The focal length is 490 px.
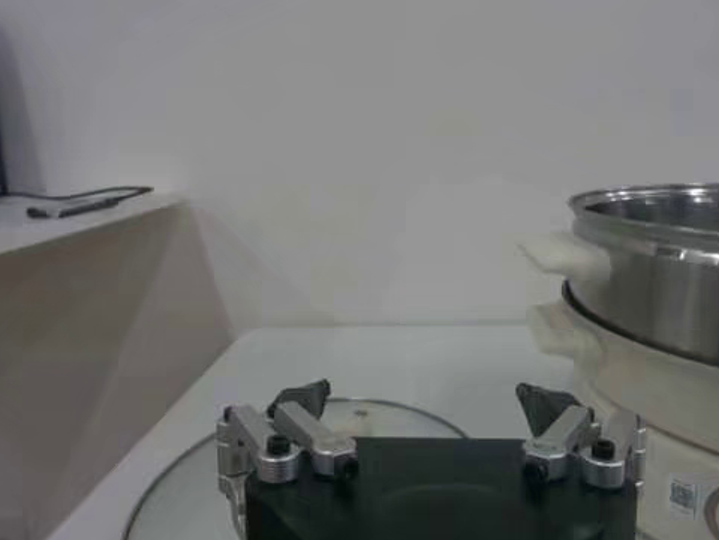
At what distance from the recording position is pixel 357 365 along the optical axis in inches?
24.19

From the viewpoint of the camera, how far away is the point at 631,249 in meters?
0.294

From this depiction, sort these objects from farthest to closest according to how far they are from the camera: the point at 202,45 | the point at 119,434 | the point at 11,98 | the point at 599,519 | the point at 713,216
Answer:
the point at 119,434, the point at 11,98, the point at 202,45, the point at 713,216, the point at 599,519

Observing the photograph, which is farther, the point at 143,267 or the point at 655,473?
the point at 143,267

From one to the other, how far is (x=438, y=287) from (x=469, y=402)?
0.229 metres

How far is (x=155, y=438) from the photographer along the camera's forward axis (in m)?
0.510

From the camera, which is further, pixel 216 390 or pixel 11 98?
pixel 11 98

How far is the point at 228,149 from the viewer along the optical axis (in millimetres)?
717

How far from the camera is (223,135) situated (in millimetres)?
714

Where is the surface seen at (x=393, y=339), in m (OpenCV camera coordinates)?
(0.047, 0.095, 0.675)

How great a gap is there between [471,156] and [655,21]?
0.285 metres

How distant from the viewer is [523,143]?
64.9 centimetres

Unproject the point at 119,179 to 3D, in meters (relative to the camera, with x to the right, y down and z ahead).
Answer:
(-0.348, -0.132, 0.753)

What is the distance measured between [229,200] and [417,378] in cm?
37.8

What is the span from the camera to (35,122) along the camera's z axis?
2.473 ft

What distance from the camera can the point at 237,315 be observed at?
2.540ft

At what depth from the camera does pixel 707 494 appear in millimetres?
279

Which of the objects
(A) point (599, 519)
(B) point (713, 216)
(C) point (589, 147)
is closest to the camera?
(A) point (599, 519)

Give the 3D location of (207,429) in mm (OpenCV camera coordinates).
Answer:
(-153, 162, 517)

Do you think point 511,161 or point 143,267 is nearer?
point 511,161

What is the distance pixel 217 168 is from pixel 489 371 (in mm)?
468

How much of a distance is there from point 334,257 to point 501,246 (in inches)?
9.46

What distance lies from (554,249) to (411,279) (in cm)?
37.7
